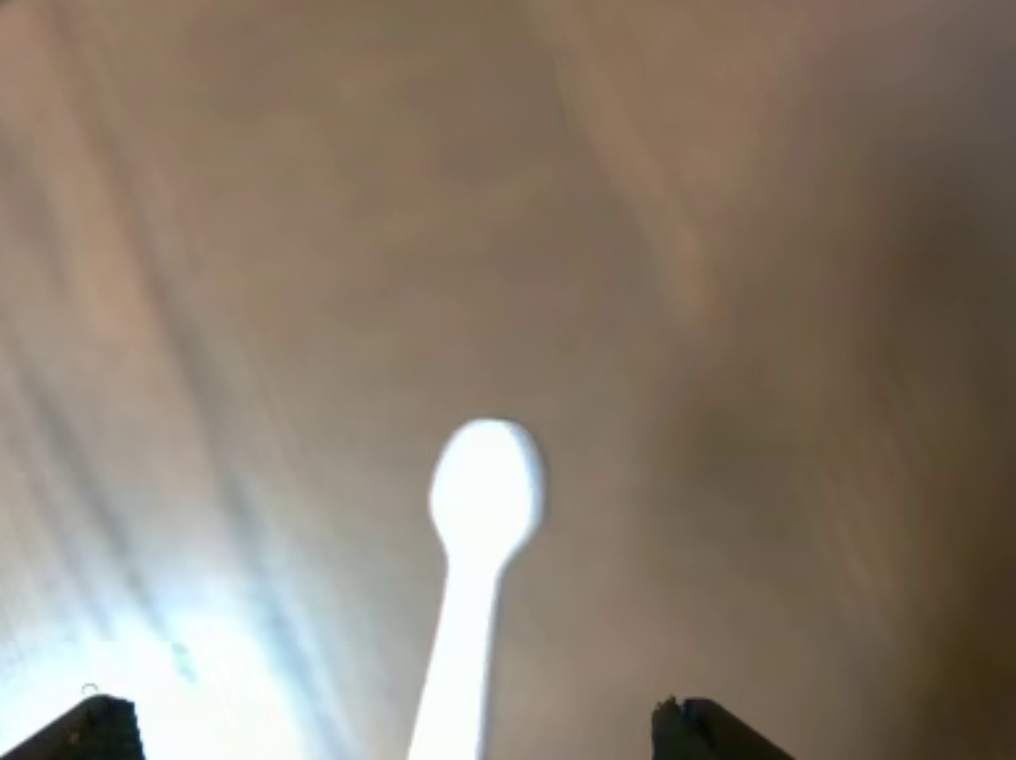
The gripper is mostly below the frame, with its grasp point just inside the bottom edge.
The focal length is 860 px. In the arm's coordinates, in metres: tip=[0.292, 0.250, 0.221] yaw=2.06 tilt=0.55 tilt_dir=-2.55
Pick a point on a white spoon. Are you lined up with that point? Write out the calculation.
White spoon: at (484, 492)
Spot straight below the gripper: (424, 590)
Offset right in the image ≈ 0.022 m
Offset up in the image ≈ 0.038 m
Image right, in the arm's axes = (cos(yaw), sin(yaw)) = (cos(2.06), sin(2.06)) = (-0.470, 0.883)
Image up, in the arm's axes = (-sin(yaw), cos(yaw)) = (-0.883, -0.470)
Move = offset right · image right + offset up · image up = 0.022 · (-0.470, 0.883) + 0.038 · (-0.883, -0.470) = (-0.044, 0.002) m
Goal = tip + move = (0.292, 0.250) + (-0.044, 0.002) = (0.248, 0.252) m
Length of the move = √((-0.044)² + 0.002²) = 0.044 m
Lined up (within 0.02 m)? 0.044 ≥ 0.02, so no
